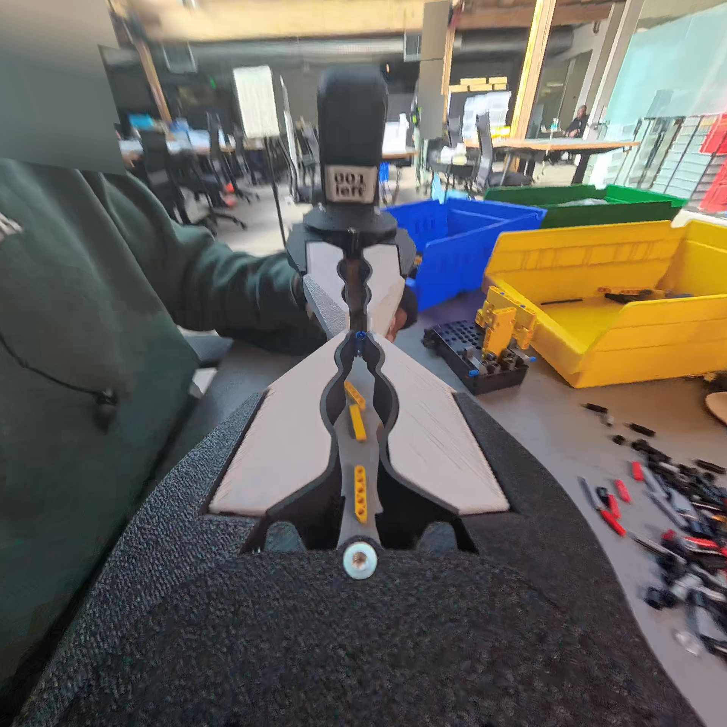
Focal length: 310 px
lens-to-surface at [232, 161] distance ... 423 cm
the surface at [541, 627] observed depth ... 4 cm
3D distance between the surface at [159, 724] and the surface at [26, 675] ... 21 cm
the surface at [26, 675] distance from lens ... 15 cm
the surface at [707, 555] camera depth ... 18 cm
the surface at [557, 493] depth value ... 7 cm
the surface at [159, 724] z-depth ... 4 cm
